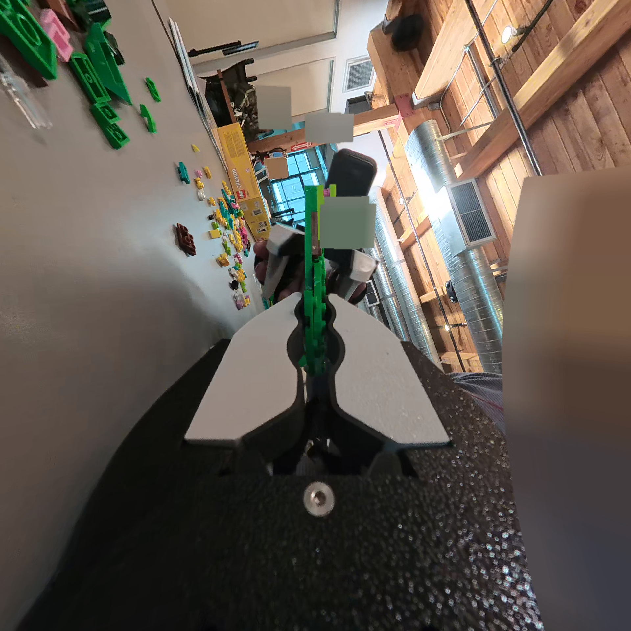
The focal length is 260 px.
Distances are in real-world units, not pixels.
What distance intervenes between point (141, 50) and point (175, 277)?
0.723 ft

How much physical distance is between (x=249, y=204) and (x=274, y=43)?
450.3cm

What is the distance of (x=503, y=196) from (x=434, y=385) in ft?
13.027

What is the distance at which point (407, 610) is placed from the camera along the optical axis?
0.038 metres

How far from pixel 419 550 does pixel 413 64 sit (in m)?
5.258

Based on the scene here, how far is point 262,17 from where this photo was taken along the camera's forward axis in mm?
3255

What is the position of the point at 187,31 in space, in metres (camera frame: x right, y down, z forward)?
(-1.539, -3.404, 3.175)

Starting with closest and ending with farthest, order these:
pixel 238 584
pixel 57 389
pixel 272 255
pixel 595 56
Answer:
pixel 238 584
pixel 57 389
pixel 272 255
pixel 595 56

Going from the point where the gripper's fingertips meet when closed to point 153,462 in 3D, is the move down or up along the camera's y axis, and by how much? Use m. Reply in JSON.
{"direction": "down", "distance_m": 0.042}

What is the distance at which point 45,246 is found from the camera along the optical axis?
0.237 feet

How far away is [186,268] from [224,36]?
189.52 inches

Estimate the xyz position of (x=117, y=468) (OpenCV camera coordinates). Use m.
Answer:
(-0.043, 0.033, 0.058)

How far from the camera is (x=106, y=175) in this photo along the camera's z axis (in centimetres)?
11.2

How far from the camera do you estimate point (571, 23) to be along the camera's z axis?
206.0 centimetres

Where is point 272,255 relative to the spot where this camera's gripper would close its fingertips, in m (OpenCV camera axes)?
(-0.030, -0.032, 0.039)

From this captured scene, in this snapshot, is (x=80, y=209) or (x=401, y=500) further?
(x=80, y=209)

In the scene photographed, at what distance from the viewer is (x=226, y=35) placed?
10.906ft

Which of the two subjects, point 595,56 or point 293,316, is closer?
point 293,316

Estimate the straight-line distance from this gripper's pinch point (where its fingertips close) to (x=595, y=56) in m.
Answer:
3.235

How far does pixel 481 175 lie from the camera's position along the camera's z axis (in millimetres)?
3307

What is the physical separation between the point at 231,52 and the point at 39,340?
10.371ft

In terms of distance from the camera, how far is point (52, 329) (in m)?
0.067

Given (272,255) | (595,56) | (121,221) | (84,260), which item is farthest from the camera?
(595,56)

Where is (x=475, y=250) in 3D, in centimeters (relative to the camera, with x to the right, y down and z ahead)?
(167.9, -67.7, 277.4)

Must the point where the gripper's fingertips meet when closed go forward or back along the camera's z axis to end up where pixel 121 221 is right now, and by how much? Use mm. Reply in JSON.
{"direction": "back", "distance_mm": 31}

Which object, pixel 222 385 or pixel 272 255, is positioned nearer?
pixel 222 385

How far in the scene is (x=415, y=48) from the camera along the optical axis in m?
3.719
